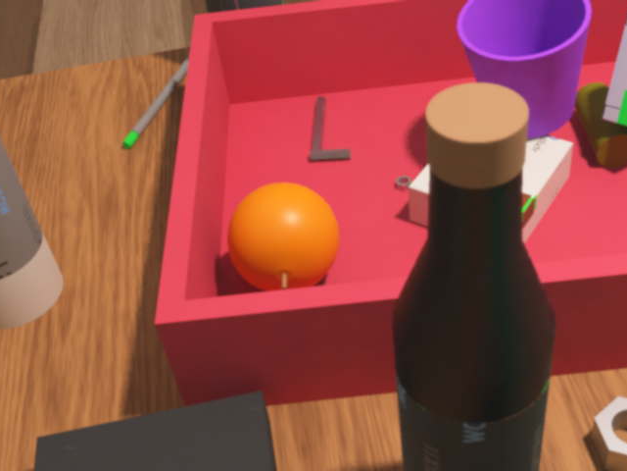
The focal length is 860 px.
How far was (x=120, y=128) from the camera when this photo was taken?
2.212 ft

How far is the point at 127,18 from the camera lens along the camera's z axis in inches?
71.53

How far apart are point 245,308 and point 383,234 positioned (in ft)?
0.515

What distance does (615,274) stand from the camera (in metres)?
0.407

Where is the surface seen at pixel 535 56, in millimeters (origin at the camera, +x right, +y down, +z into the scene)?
(127, -103, 491)

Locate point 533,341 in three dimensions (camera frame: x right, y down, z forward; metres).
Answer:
(0.076, 0.037, 0.294)

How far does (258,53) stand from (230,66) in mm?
24

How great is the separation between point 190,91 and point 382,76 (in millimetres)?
169

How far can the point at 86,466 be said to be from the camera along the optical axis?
419 millimetres

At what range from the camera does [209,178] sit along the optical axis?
0.541m

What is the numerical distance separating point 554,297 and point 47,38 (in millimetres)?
1586

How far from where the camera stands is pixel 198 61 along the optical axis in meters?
0.589

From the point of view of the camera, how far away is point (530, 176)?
0.530 metres

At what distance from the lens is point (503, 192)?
0.257m

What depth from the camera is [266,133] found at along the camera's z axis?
2.107 feet

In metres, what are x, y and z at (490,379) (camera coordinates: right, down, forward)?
(0.061, 0.049, 0.293)

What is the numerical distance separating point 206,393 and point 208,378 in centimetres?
1.3
